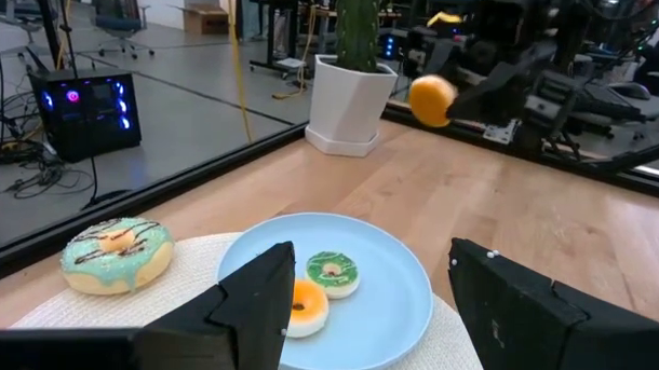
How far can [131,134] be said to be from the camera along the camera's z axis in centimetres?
233.7

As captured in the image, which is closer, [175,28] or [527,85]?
[527,85]

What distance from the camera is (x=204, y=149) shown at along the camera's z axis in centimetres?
240.3

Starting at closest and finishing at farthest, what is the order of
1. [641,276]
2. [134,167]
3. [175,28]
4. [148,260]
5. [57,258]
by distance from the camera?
[148,260]
[57,258]
[641,276]
[134,167]
[175,28]

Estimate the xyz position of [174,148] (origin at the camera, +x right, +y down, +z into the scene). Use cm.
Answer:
(-104.0, -24.6, 236.8)

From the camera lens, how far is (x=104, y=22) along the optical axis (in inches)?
165.27

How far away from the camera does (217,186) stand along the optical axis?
1.506 ft

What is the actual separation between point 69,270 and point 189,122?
2.738 metres

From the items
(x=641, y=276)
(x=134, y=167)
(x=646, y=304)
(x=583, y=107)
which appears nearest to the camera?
(x=646, y=304)

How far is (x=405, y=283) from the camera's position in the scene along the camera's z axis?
329 millimetres

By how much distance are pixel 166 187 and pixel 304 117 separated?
2.865m

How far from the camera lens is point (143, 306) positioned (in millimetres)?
283

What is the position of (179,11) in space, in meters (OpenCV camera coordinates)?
(-2.351, -2.735, 5.535)

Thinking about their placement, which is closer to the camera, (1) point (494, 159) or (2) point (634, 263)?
(2) point (634, 263)

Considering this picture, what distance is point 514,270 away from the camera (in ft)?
0.261

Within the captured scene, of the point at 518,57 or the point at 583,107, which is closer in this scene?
the point at 518,57

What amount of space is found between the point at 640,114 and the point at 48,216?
7.245ft

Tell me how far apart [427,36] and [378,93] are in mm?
166

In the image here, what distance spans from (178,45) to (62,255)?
5.708 meters

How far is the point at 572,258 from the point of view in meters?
0.404

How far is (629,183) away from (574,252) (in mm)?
313

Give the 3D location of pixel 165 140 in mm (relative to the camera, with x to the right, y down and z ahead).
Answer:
(-1138, -308, 2454)

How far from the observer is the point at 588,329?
54 millimetres
